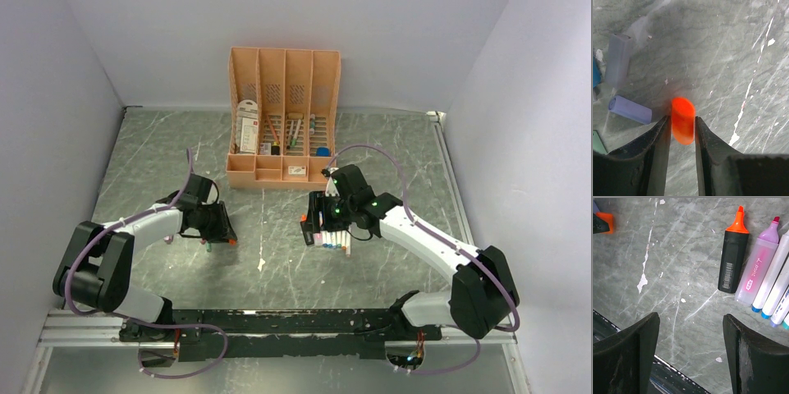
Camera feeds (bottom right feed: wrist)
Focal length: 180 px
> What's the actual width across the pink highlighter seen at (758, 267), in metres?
Probably around 0.02 m.
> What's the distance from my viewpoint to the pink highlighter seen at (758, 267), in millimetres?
I'd say 196 mm.
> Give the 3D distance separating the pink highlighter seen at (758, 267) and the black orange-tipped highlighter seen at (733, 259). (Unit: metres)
That's roughly 0.03 m.
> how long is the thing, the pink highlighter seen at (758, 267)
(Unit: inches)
Looks like 4 in.
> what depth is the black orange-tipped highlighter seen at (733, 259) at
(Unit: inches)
8 in, roughly.
